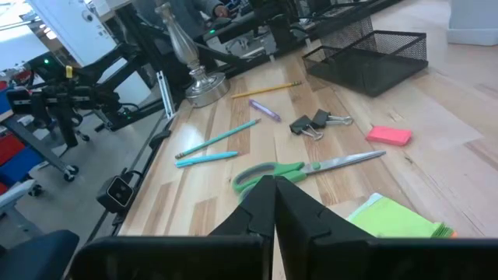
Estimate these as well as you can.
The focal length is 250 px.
When the wrist drifts left in the image from above the pink eraser at pixel 393,136, is it going toward or away from the purple pen at pixel 253,103? Answer in JSON.
Answer:
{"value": "toward"}
A point one quarter of the way from the purple pen at pixel 253,103 toward the pink eraser at pixel 393,136 lies on which side of the purple pen at pixel 253,103, left or right? Answer in JSON.
Answer:
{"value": "right"}
